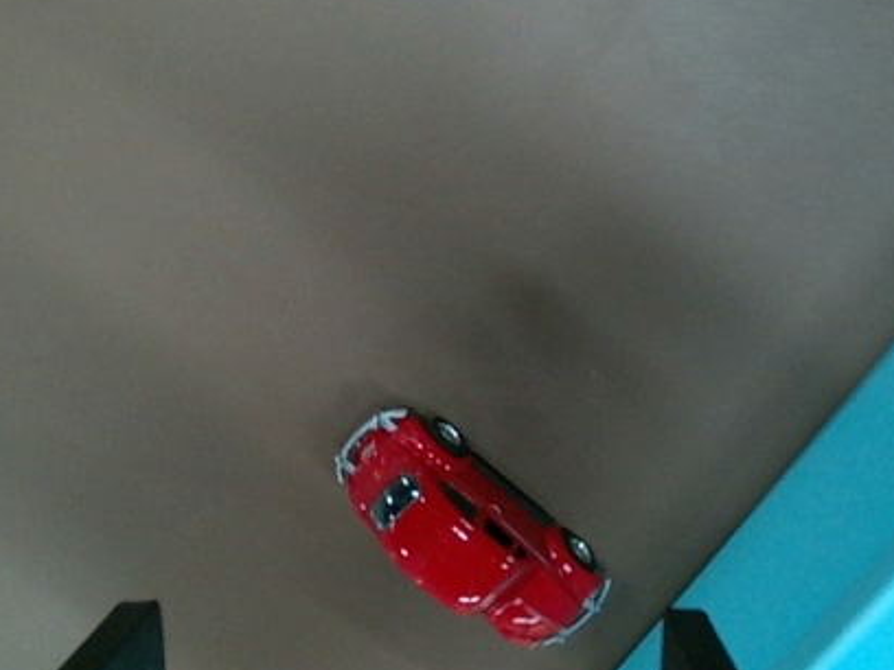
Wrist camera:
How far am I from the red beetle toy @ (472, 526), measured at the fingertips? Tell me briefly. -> Straight-line range from the fingertips to the red beetle toy @ (472, 526): 5 in.
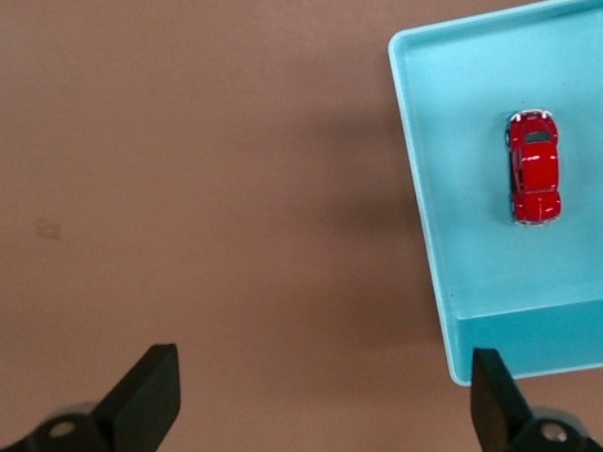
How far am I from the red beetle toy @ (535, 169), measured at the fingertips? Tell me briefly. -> Straight-line range from the fingertips to the red beetle toy @ (535, 169): 14 in.
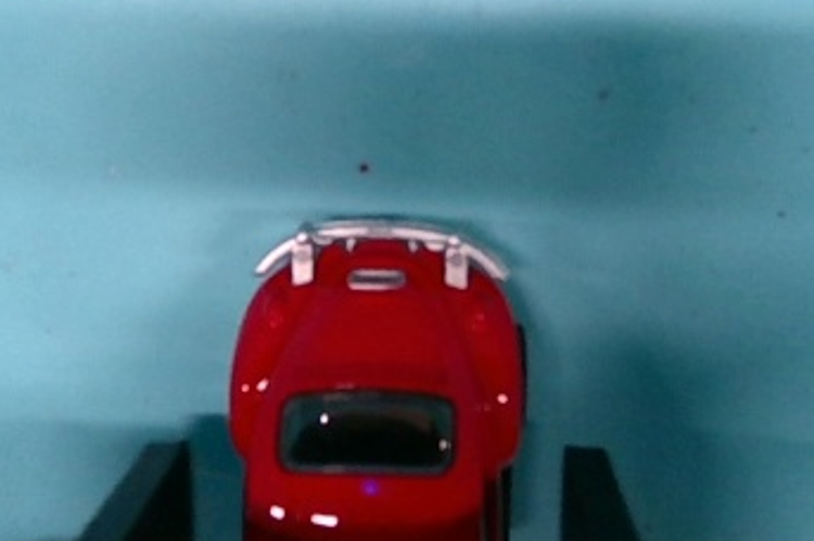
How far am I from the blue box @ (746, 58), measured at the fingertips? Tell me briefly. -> Straight-line range from the fingertips to the blue box @ (746, 58): 4 in.
